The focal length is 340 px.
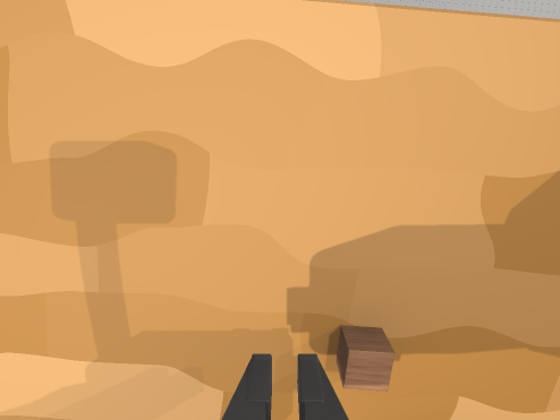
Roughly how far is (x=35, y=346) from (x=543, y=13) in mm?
1084

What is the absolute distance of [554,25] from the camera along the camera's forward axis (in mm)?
166

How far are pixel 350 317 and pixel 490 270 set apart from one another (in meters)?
0.08

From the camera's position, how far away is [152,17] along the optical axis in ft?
0.54

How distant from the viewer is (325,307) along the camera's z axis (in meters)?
0.20

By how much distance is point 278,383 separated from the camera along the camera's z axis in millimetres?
211

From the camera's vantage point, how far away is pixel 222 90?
17.1 centimetres

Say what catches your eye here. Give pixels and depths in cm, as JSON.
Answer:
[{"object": "block", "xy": [364, 358], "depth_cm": 17.9}]

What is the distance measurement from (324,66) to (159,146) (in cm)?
9.2

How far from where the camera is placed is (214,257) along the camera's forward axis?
19.1 cm

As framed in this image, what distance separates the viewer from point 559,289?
0.20 meters

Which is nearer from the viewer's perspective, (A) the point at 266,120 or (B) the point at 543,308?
(A) the point at 266,120

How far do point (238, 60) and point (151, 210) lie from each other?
0.292 feet

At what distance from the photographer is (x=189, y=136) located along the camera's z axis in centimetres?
17.6

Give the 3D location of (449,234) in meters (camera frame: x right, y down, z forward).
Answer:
(0.093, 0.014, 0.189)

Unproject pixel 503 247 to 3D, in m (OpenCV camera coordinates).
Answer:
(0.124, 0.021, 0.191)
